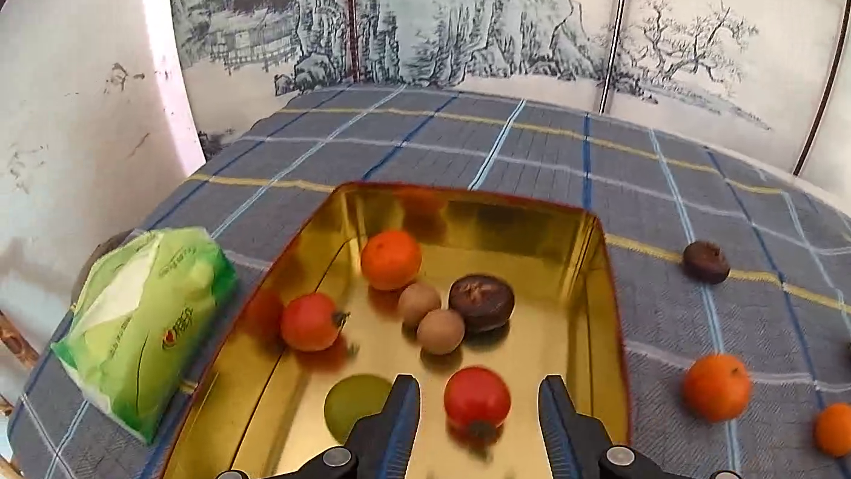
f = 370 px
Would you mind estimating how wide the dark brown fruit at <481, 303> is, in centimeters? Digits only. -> 3.3
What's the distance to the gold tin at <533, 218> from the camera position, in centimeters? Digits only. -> 23.9
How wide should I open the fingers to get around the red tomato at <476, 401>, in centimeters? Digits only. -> 3.0
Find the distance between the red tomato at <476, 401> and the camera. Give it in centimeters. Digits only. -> 15.8
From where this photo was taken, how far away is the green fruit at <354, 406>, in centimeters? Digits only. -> 14.4
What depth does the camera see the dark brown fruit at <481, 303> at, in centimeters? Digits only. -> 20.6
